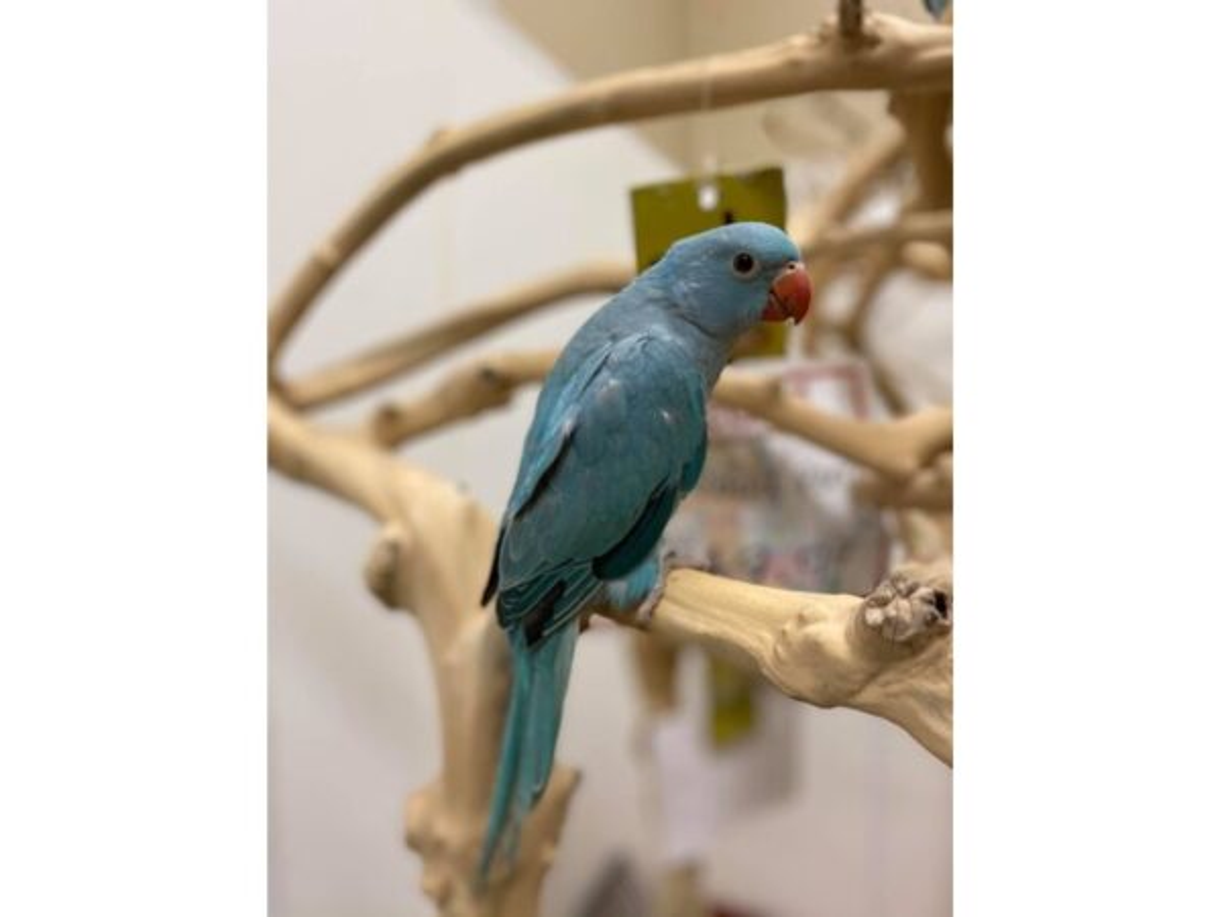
**how wide would u say the green hanging tag located at 705,214 is
I need it in cm. Return JSON.**
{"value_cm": 9.7}

